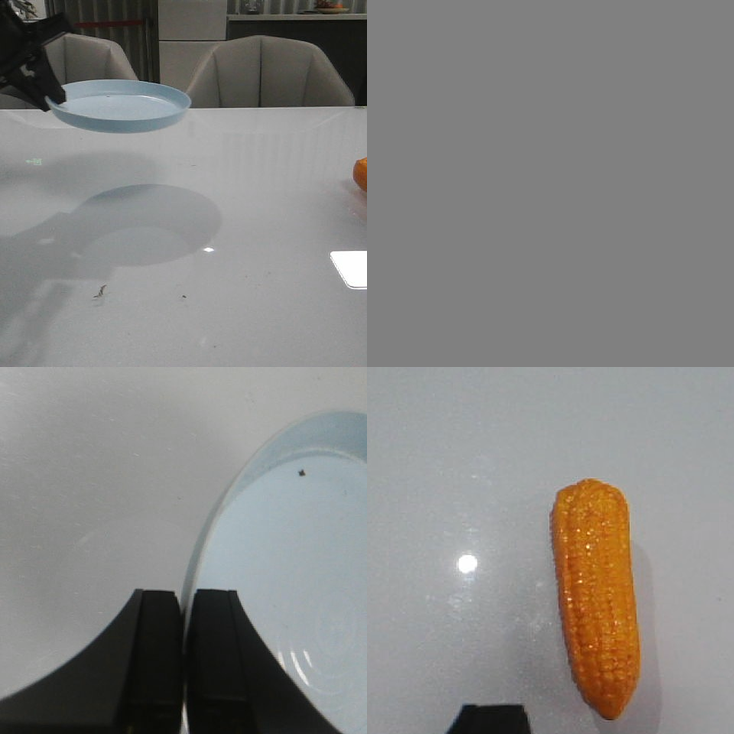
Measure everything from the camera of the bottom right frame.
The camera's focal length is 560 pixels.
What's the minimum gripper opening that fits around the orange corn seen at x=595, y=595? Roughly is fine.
Best guess: 4 centimeters.

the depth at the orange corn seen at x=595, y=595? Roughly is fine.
29 centimeters.

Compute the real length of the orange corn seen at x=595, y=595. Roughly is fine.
It's about 13 centimeters long.

